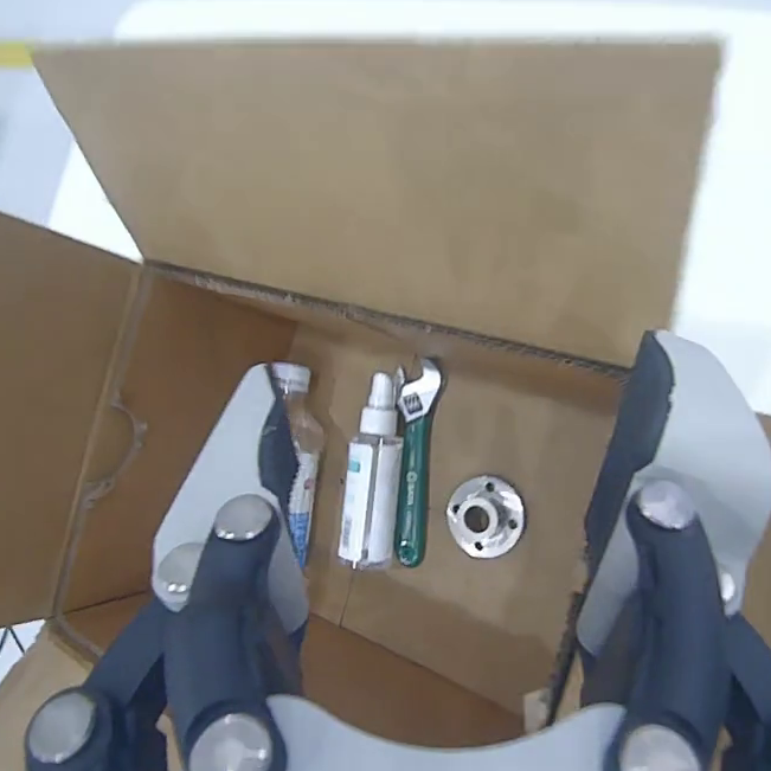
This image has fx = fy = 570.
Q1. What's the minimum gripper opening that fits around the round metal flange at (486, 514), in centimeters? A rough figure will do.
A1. 6 centimeters.

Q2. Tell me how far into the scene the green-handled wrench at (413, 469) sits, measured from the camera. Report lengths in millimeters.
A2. 426 millimeters.

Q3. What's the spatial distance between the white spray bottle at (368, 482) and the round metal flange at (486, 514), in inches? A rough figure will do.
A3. 3 inches.

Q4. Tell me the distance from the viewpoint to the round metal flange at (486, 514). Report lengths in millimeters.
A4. 410 millimeters.

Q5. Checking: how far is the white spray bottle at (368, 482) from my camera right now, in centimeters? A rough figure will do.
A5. 41 centimeters.

